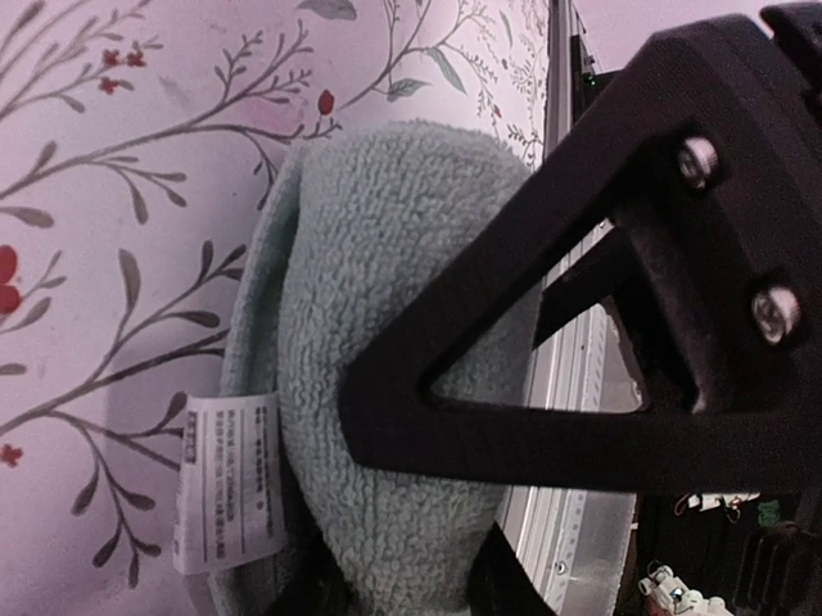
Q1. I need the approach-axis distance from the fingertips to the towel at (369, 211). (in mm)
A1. Approx. 7 mm.

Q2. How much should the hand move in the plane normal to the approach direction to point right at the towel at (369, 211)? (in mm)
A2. Left 7 mm / up 70 mm.

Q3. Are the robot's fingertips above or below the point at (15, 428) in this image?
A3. Below.

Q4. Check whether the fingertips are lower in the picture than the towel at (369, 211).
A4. Yes.

